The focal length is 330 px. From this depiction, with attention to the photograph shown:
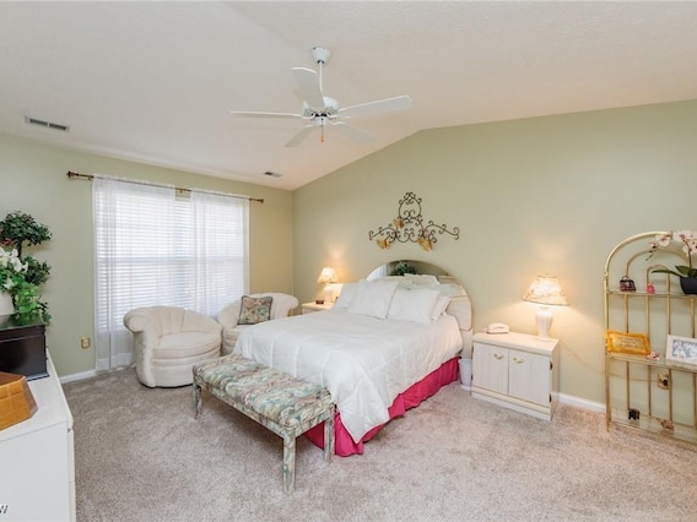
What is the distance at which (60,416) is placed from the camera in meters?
1.25

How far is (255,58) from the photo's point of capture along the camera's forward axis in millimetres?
2289

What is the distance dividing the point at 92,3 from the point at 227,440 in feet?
9.33

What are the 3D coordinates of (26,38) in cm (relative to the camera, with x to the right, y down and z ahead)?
(-189, -131, 187)

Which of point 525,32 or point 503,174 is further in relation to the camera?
point 503,174

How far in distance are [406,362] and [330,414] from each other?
2.88ft

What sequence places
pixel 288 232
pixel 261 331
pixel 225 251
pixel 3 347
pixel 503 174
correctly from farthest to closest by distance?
pixel 288 232, pixel 225 251, pixel 503 174, pixel 261 331, pixel 3 347

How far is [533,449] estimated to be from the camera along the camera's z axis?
250cm

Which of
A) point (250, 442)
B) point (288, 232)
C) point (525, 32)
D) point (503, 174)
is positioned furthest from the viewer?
point (288, 232)

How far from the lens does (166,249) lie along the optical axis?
4089 mm

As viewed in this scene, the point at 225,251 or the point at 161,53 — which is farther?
the point at 225,251

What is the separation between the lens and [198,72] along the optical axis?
2.37 m

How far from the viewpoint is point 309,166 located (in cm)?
469

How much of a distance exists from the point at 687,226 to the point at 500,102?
1758mm

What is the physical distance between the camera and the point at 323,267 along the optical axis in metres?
5.29

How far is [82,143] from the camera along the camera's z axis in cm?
328

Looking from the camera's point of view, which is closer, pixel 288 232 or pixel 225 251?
pixel 225 251

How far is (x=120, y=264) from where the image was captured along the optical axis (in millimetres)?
3714

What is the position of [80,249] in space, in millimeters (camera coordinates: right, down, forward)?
(-2885, -126, 3447)

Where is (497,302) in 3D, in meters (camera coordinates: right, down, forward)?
(1.57, 0.44, 3.64)

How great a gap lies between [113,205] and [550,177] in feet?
15.0

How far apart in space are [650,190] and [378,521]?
10.6 feet

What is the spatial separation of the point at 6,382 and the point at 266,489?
1447 millimetres
